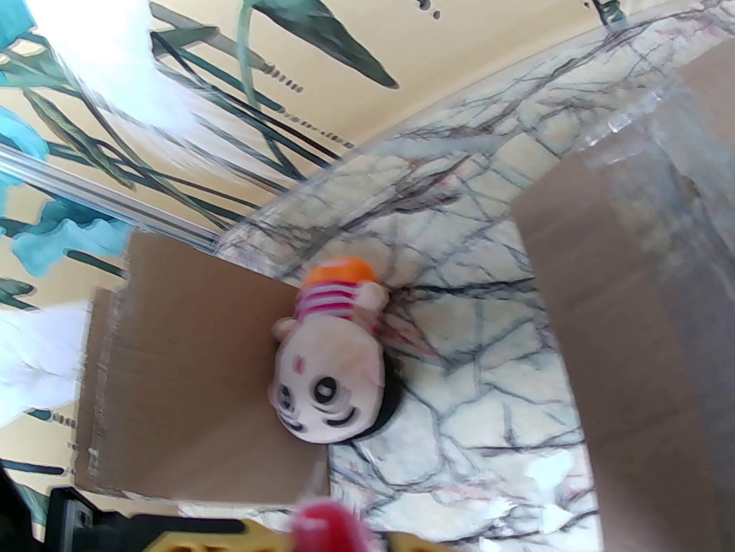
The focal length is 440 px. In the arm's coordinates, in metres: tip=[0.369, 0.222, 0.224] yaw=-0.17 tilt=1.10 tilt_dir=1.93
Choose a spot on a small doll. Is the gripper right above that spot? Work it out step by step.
Small doll: pixel (335, 389)
Spot straight below the gripper: (354, 510)
Error right in the picture ≈ -0.165 m
Error up in the picture ≈ 0.070 m
Picture right, in the arm's axes = (cos(yaw), sin(yaw)) = (cos(-0.17), sin(-0.17)) = (0.986, -0.169)
Picture up, in the arm's axes = (-sin(yaw), cos(yaw)) = (0.169, 0.986)
Move = error right × picture right + error up × picture up = -0.165 × (0.986, -0.169) + 0.070 × (0.169, 0.986) = (-0.151, 0.097) m
Goal = tip + move = (0.369, 0.222) + (-0.151, 0.097) = (0.218, 0.319) m
Length of the move = √((-0.151)² + 0.097²) = 0.179 m
Lined up (within 0.02 m)? 0.179 ≥ 0.02, so no
